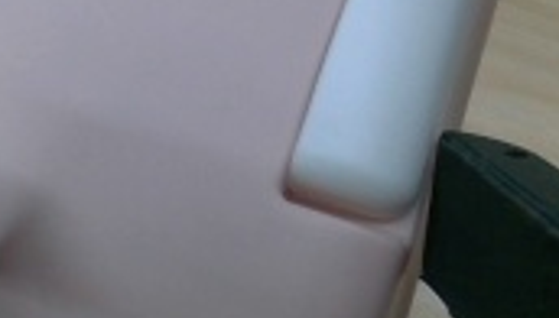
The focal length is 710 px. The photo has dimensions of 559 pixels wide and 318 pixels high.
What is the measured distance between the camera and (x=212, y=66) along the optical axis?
0.108 metres

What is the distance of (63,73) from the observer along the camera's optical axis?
0.109 m

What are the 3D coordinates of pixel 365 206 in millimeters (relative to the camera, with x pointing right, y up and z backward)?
(11, -6, -98)

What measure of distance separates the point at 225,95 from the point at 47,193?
0.098 ft

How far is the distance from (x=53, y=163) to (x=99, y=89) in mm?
14

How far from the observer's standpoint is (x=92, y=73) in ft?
0.357

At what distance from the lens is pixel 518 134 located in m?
0.255

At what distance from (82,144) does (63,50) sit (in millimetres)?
20

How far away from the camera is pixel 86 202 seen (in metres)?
0.097

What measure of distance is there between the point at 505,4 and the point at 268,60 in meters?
0.181

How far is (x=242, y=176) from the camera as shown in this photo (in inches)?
3.89

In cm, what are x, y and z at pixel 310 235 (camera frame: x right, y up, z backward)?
(0.4, -1.0, -9.6)

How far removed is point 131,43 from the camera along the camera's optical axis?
11.1 centimetres

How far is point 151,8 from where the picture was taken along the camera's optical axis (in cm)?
11.5

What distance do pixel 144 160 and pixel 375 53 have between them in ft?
0.118

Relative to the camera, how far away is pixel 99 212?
97 millimetres

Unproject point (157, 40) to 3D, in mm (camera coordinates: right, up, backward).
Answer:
(-20, 19, -112)
